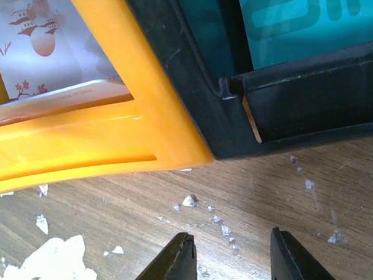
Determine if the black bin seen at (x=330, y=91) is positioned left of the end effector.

No

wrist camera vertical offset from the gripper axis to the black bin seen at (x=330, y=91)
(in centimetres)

up by 5.2

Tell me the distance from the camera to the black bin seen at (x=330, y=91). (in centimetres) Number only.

7.2

